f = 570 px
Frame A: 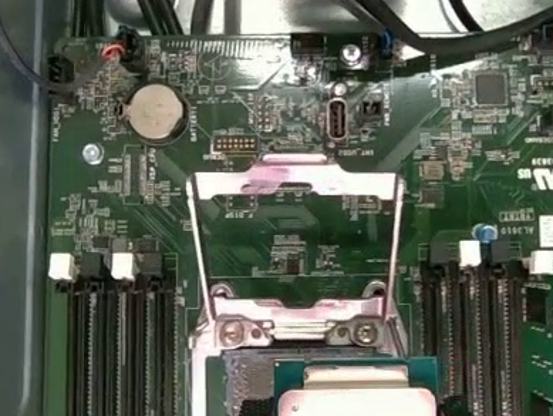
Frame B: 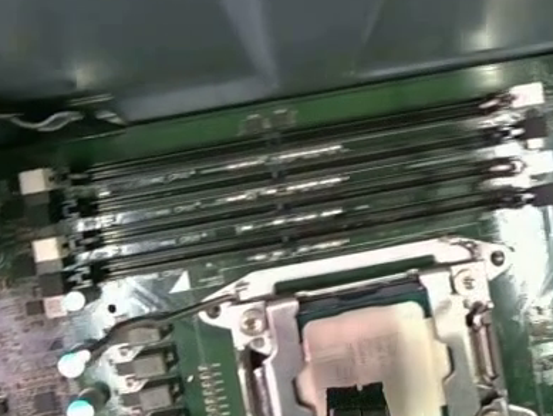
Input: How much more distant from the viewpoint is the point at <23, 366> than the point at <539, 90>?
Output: 0.028 meters
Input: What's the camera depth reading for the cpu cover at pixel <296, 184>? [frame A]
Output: 0.205 meters
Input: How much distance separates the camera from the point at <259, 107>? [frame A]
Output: 0.208 meters
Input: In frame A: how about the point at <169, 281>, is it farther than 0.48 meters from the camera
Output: No
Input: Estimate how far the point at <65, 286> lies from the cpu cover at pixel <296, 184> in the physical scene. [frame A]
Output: 0.086 meters
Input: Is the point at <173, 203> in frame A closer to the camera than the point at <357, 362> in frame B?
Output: No
